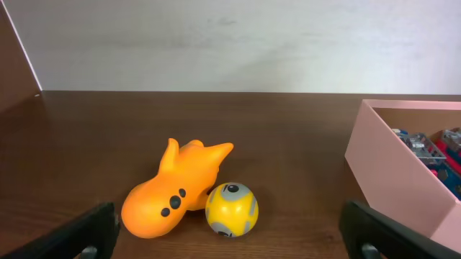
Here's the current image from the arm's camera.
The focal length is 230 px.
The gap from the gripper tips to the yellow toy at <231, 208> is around 15.2 cm.
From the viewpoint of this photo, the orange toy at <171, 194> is 24.4 cm away.
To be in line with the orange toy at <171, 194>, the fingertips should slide 6.1 cm to the left.
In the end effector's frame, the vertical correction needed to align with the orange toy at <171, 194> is 9.6 cm down.
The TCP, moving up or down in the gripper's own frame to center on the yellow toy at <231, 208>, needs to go 10.5 cm down.
